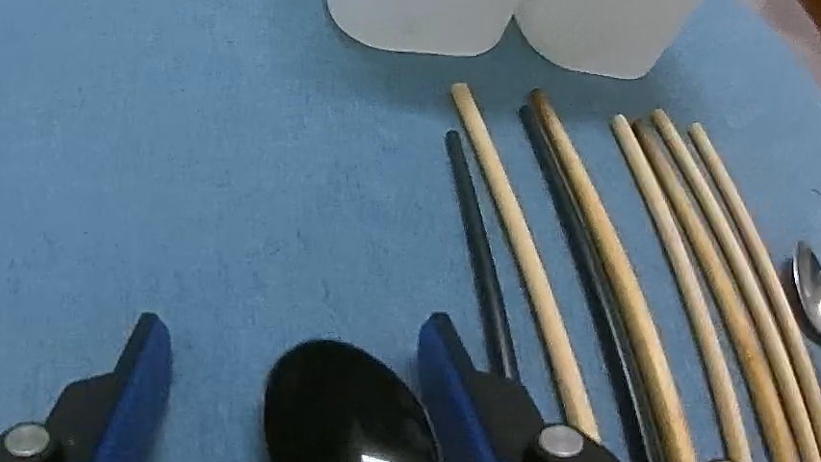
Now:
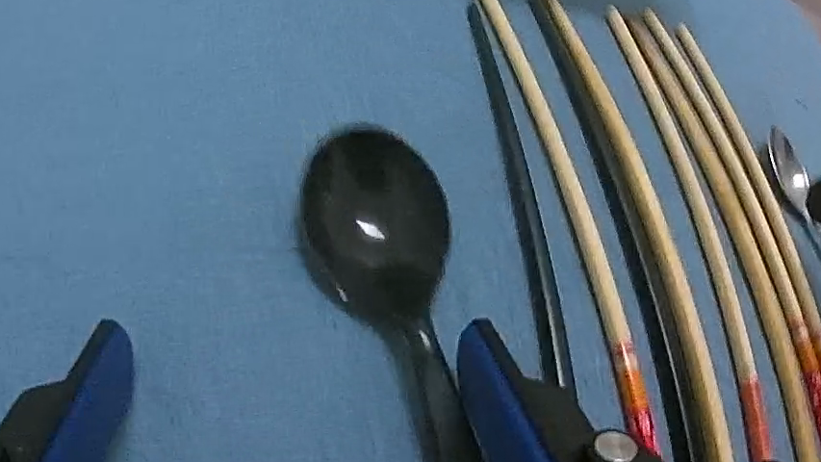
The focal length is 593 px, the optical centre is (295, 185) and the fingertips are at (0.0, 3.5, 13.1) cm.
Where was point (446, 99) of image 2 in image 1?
[418, 241]
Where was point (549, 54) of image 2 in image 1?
[541, 179]
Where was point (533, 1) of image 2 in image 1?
[526, 115]
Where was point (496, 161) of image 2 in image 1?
[472, 304]
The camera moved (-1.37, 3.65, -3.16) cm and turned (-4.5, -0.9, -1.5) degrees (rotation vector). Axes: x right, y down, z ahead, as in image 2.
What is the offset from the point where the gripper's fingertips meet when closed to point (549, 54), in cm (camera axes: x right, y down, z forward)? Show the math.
Same point in image 1: (541, 179)
Lens distortion: too large to triangulate
Depth by eye ≈ 19.4 cm
Right of the camera ≈ 9.0 cm
Down from the camera ≈ -4.7 cm
From the fingertips = (right, down, depth) - fingertips = (9.0, -4.7, 19.4) - (0.0, 3.5, 13.1) = (9.0, -8.2, 6.3) cm
Between the fingers? no
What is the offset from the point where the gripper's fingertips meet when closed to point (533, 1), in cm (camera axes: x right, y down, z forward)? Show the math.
Same point in image 1: (526, 115)
Lens distortion: too large to triangulate
Depth by eye ≈ 21.2 cm
Right of the camera ≈ 9.4 cm
Down from the camera ≈ -7.2 cm
From the fingertips = (right, down, depth) - fingertips = (9.4, -7.2, 21.2) - (0.0, 3.5, 13.1) = (9.4, -10.7, 8.1) cm
Between the fingers? no
